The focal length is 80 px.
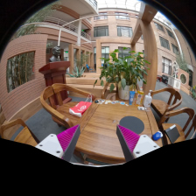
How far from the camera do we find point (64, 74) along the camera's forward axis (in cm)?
169.2

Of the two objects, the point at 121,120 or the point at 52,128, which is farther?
the point at 52,128

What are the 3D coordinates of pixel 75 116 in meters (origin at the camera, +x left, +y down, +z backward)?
(0.276, 0.234, -0.897)

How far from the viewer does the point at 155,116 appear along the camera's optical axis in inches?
53.98

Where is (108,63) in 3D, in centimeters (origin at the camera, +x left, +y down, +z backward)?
(-18.4, -58.4, -120.4)

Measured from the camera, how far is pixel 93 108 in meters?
0.751

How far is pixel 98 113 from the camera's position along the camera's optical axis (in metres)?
0.687

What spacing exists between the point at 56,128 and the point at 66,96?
3.398 feet

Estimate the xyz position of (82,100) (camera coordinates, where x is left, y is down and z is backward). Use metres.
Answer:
(0.449, 0.070, -2.201)

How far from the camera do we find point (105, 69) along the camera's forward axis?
126.9 cm

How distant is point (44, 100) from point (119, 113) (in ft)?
2.928

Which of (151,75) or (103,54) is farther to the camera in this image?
(103,54)

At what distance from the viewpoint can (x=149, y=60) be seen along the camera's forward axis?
1.367m

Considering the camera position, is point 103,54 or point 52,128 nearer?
point 52,128

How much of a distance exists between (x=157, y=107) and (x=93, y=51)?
315.99 inches

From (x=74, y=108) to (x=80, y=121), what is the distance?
434mm

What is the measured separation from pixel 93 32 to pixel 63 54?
4.128 meters

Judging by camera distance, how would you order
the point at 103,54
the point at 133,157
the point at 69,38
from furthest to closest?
1. the point at 103,54
2. the point at 69,38
3. the point at 133,157

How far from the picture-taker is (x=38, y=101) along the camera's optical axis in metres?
1.535

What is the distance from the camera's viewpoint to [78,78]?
2693 mm

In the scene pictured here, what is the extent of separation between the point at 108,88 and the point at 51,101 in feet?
4.804

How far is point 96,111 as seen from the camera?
2.342 feet

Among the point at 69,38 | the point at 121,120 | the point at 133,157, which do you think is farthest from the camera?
the point at 69,38
